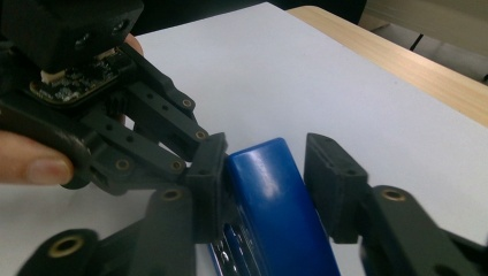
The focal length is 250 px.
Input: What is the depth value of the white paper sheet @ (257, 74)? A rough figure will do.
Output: 30 centimetres.
